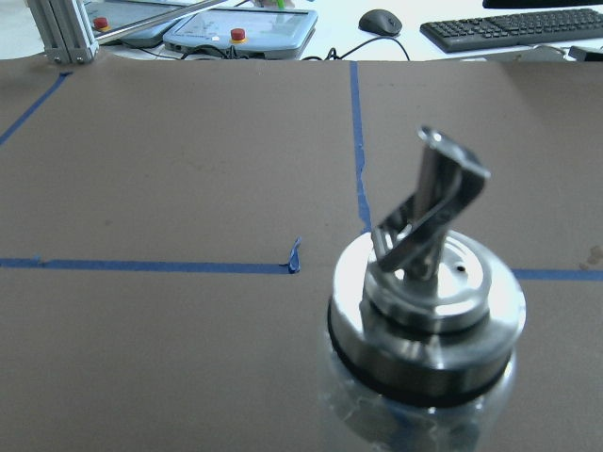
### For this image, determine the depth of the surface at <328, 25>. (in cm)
100.3 centimeters

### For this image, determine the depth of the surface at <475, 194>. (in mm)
92 millimeters

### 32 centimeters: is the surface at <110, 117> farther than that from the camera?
yes

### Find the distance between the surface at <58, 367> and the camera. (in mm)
282 millimeters

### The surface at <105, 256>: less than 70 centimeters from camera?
yes

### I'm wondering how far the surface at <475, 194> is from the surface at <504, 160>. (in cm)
40.3 centimeters

